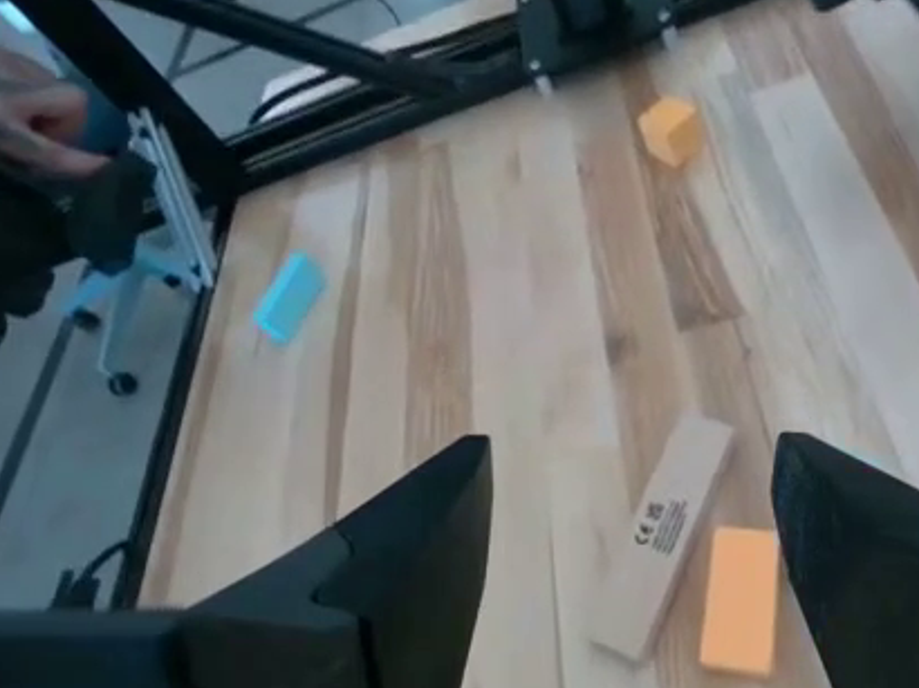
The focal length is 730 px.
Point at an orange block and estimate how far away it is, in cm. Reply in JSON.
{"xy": [738, 601], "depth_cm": 31.8}
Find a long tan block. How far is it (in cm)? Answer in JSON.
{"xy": [660, 530], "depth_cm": 34.9}
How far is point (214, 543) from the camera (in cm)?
45.7
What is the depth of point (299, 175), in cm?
66.5
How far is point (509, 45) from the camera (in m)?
0.639
